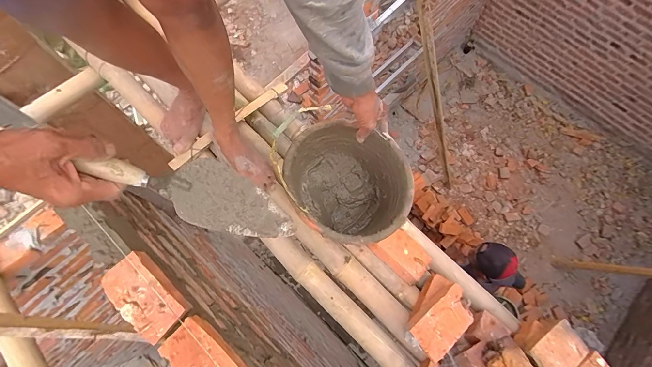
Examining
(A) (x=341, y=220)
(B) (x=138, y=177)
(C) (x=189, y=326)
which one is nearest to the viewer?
(B) (x=138, y=177)

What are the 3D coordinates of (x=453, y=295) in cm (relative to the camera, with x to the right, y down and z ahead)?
(28.9, 25.3, 71.9)

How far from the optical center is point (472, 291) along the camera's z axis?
81.3 cm

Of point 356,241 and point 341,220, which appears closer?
point 356,241

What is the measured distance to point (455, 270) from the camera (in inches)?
33.10

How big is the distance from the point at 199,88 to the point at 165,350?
496mm

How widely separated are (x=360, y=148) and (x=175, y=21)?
18.75 inches

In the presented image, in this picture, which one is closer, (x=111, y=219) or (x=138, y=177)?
(x=138, y=177)

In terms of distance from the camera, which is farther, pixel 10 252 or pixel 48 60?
pixel 48 60

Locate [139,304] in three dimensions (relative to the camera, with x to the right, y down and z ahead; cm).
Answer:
(-33.9, 22.0, 57.7)

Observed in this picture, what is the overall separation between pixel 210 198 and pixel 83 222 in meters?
0.42

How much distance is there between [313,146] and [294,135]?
0.711 ft

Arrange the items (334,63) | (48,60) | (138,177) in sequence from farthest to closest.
(48,60) > (334,63) > (138,177)

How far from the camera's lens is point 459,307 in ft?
2.35

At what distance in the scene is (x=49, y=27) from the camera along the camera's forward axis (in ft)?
1.41

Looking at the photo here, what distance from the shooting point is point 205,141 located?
2.941 ft

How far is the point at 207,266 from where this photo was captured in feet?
3.16

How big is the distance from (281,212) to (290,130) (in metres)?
0.54

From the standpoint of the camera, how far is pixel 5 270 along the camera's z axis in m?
0.93

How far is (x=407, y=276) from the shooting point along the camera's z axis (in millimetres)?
787

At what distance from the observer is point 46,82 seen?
174.5 cm

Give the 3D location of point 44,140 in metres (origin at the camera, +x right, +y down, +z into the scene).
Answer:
(-0.274, -0.042, 0.309)

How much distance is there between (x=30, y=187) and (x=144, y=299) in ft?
1.11
